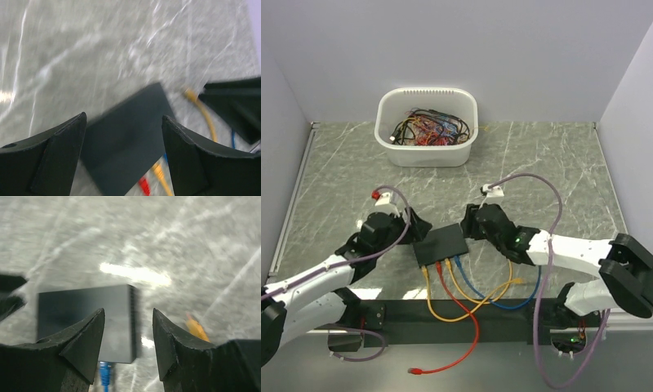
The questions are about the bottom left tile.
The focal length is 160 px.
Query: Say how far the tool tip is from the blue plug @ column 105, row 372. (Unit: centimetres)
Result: 11.6 cm
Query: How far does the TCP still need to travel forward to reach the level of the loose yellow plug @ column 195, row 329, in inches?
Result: 0.3 in
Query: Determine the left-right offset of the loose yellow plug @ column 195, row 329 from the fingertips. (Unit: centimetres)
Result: right by 8.0 cm
